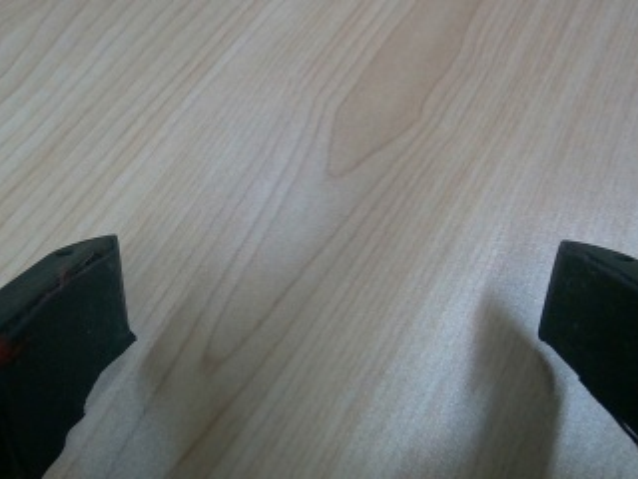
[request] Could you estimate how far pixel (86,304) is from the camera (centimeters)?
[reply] 6.9 cm
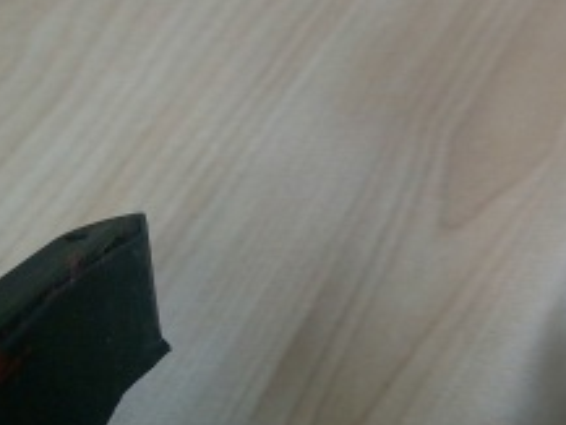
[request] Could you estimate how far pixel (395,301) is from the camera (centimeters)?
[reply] 12.5 cm
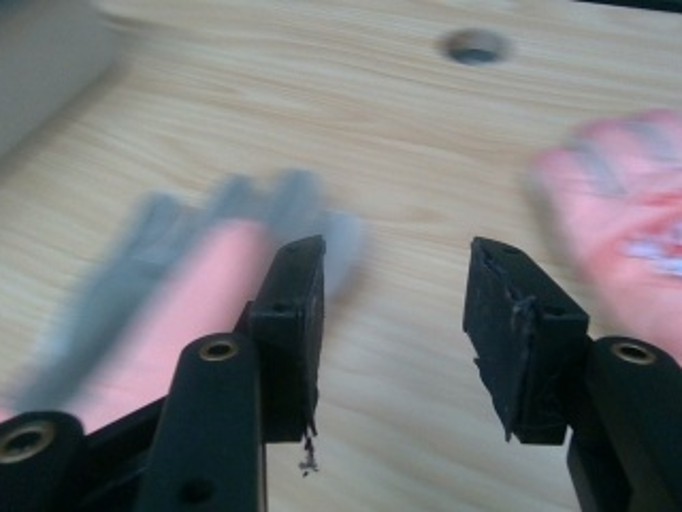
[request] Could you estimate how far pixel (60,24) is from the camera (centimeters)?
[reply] 30.1 cm
